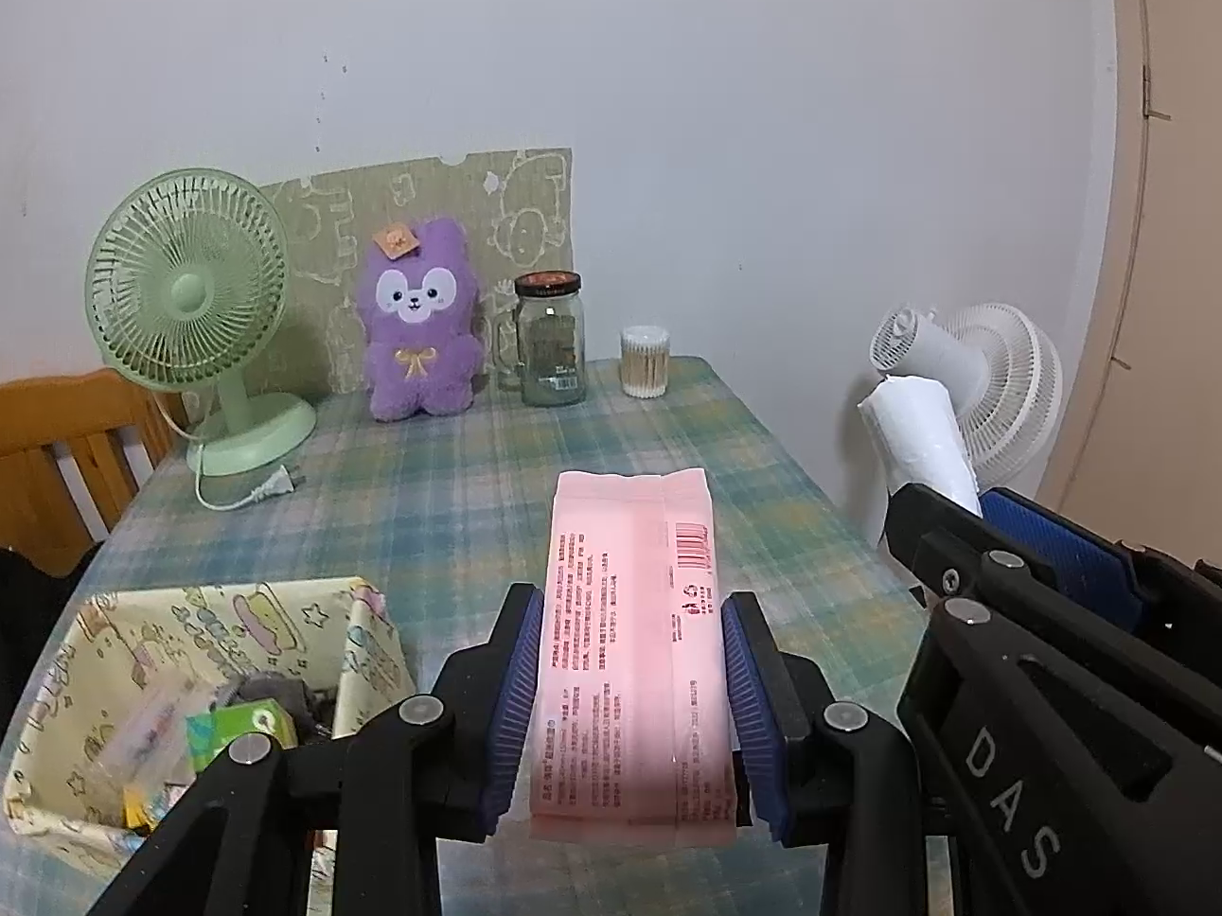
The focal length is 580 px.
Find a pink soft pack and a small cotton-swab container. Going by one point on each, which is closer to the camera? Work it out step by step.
Pink soft pack: at (633, 718), depth: about 10.3 cm
Small cotton-swab container: at (645, 347), depth: about 63.7 cm
Depths: 10.3 < 63.7
Closer: pink soft pack
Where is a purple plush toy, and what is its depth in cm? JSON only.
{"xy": [418, 300], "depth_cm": 58.6}
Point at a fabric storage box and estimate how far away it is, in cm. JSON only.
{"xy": [328, 633], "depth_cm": 26.6}
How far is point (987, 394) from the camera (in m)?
0.673
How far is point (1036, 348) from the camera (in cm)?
61.2
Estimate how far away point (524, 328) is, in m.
0.602
